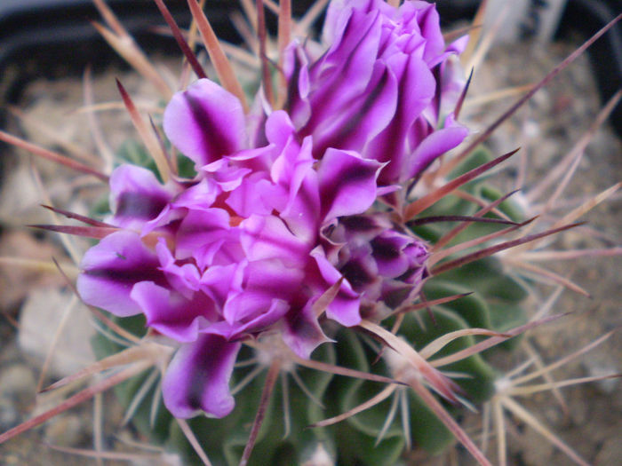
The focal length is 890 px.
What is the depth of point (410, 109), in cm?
7.5
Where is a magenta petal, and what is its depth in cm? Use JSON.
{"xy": [205, 122], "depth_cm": 7.6}
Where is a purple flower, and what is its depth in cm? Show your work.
Location: (227, 244)
Edge pixels: (165, 401), (291, 122)
Size in pixels = sqrt((291 - 165)^2 + (401 - 122)^2) = 306 px
Physical size ≈ 2.5 cm
Depth = focal length * physical size / size in pixels = 890 * 2.5 / 306 = 7.3 cm
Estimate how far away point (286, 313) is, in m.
0.074
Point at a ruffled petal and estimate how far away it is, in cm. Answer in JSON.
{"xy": [117, 272], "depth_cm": 7.4}
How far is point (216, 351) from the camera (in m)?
0.075
